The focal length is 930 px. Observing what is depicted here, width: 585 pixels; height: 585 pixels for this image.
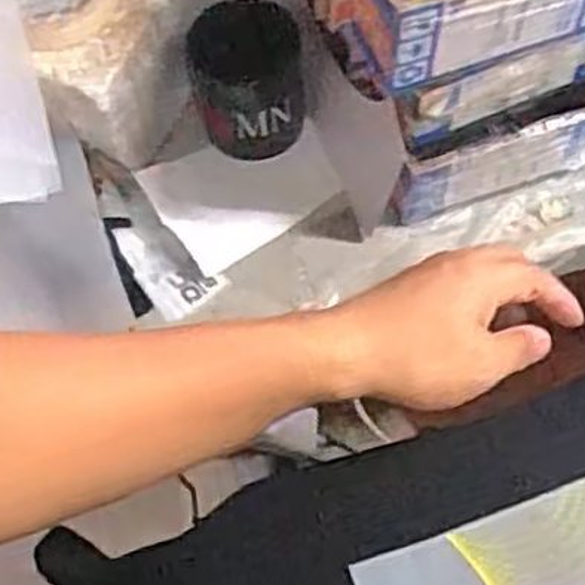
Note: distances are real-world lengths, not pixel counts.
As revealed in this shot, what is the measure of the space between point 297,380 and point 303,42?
0.319 metres

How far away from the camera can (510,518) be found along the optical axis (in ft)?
1.508

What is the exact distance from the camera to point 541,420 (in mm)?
479

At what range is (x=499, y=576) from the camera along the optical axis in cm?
44.6

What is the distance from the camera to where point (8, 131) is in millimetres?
575

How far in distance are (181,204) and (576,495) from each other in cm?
35.8

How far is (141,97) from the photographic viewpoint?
2.200ft

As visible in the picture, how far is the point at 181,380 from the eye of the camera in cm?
41.8

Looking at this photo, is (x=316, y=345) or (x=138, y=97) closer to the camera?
(x=316, y=345)

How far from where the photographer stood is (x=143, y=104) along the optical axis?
0.680m

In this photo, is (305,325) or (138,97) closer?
(305,325)

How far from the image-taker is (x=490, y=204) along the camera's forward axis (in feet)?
2.256

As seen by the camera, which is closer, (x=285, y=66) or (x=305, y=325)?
(x=305, y=325)

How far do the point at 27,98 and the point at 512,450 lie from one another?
0.359 m

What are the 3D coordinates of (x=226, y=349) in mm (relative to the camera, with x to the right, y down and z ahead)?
(-30, 25, 423)

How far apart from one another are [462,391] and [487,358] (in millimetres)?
22

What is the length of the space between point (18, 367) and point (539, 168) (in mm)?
431

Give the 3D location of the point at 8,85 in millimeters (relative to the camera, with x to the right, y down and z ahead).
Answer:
(-179, -131, 580)

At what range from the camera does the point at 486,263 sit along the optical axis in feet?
1.546

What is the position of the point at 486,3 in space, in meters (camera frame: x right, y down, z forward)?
(0.104, -0.154, 0.483)

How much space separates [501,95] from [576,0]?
0.099 meters
